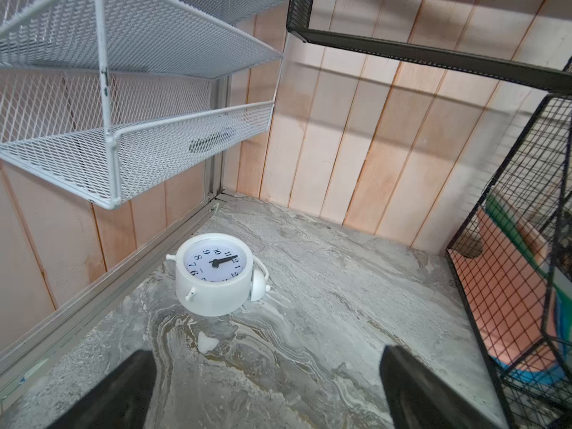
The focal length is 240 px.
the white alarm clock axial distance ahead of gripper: 14.3 cm
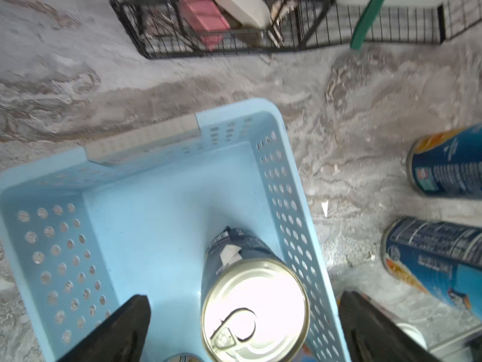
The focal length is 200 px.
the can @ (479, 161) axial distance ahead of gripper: 12.8 cm
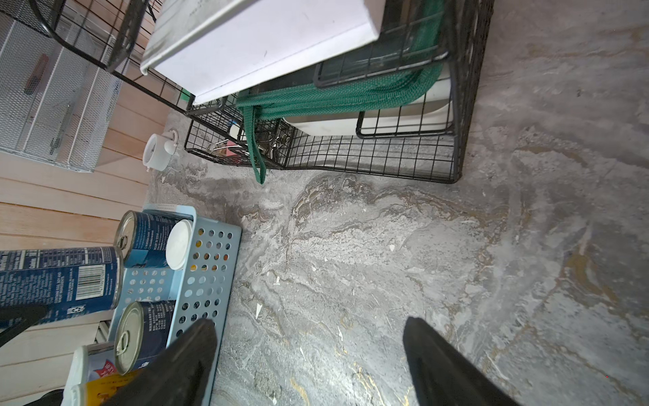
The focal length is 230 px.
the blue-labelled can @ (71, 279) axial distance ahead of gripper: 14.0 cm
